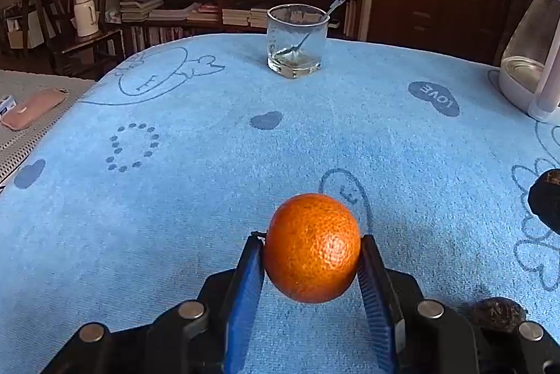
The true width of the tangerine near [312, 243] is 3.0 centimetres.
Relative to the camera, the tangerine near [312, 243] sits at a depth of 10.4 centimetres.
